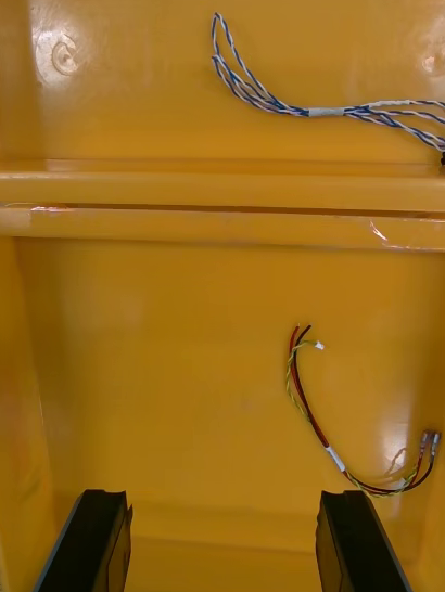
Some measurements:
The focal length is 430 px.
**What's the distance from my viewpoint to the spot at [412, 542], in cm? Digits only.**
34

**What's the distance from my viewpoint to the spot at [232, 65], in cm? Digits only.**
24

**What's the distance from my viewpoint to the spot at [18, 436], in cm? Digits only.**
31

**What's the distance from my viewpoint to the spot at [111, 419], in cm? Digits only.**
32

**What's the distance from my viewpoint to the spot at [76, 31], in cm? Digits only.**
24

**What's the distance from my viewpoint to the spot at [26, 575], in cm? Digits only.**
32

